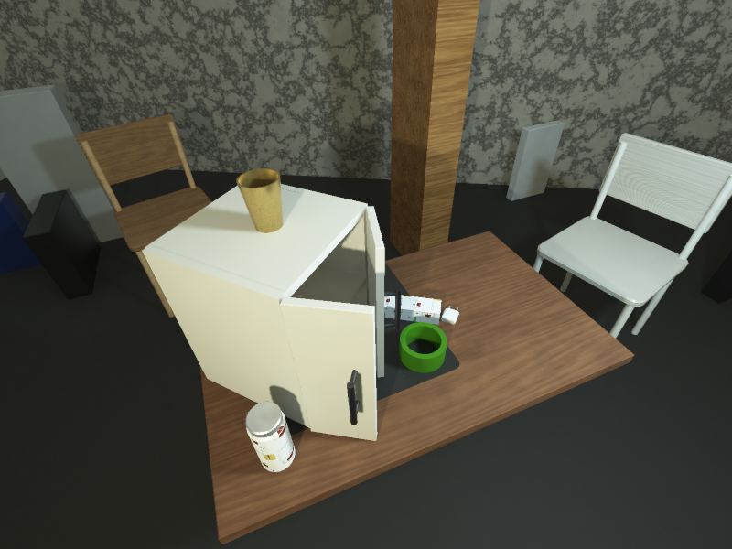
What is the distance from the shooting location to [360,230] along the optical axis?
70.9 centimetres

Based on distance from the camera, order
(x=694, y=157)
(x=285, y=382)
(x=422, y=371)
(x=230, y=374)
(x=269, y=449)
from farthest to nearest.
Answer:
1. (x=694, y=157)
2. (x=422, y=371)
3. (x=230, y=374)
4. (x=285, y=382)
5. (x=269, y=449)

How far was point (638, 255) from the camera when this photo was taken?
159.1cm

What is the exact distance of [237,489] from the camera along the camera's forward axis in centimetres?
65.1

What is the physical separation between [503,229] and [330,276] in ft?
6.713

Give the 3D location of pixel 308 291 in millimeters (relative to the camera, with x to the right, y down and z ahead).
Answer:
(-111, 33, 755)

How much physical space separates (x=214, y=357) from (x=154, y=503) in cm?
101.3

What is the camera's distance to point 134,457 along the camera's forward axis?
1.488 meters

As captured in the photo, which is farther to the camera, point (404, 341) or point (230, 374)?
point (404, 341)

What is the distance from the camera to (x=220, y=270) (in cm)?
55.7

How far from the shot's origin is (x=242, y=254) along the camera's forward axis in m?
0.584

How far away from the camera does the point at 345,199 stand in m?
0.697

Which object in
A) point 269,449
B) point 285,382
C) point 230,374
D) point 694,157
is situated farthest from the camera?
point 694,157

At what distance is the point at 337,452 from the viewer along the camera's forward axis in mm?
694

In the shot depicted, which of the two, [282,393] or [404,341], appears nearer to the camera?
[282,393]

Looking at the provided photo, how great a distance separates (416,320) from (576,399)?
43.58 inches

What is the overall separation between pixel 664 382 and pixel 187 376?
2087mm

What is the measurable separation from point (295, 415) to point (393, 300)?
34.6cm

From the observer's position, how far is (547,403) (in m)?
1.608

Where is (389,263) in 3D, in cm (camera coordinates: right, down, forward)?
(6.5, -2.9, 109.0)

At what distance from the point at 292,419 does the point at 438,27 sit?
143.7 cm

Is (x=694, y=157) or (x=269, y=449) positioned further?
(x=694, y=157)

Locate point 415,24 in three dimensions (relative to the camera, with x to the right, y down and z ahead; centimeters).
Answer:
(19.9, -99.9, 155.4)
